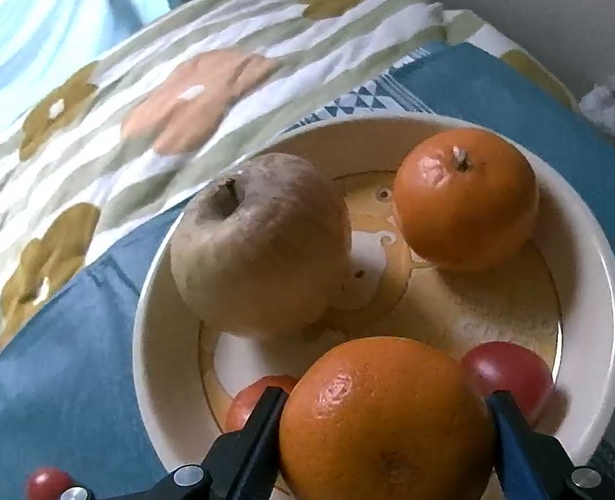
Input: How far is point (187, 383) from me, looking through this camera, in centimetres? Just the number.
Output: 16.9
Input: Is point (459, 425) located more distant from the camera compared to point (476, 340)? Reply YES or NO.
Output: NO.
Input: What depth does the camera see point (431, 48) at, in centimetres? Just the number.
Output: 28.1
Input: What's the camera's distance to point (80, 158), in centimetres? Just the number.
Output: 68.0
